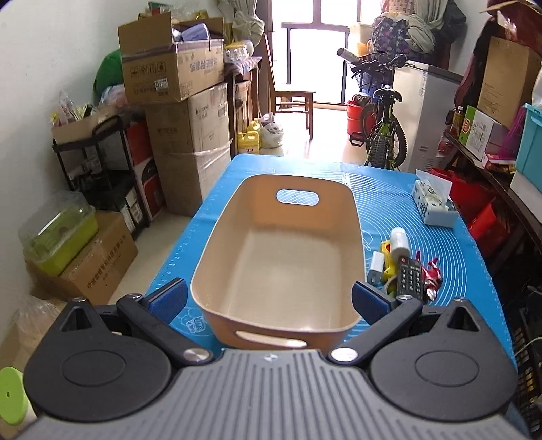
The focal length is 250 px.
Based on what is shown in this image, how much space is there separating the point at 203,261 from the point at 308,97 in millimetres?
1982

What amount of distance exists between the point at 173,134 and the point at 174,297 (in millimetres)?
1061

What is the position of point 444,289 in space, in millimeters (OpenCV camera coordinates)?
(332, 132, 390)

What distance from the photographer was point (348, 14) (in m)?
2.23

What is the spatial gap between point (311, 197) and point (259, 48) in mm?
1689

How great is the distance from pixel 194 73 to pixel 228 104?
1.452ft

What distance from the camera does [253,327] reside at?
0.24 m

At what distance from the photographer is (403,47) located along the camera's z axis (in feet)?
4.96

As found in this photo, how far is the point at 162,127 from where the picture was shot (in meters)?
1.00

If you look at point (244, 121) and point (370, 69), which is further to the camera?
point (244, 121)

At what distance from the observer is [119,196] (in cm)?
100.7

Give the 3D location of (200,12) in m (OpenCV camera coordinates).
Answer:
(-0.540, -1.577, 1.367)

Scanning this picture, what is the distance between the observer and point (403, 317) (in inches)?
2.94

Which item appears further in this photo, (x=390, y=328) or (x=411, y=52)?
(x=411, y=52)

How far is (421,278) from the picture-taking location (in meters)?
0.37

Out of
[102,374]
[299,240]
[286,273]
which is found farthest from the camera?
[299,240]

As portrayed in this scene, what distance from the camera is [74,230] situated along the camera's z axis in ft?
2.38

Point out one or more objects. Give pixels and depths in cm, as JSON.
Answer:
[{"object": "tan plastic handled bin", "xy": [281, 250], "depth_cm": 48.1}]
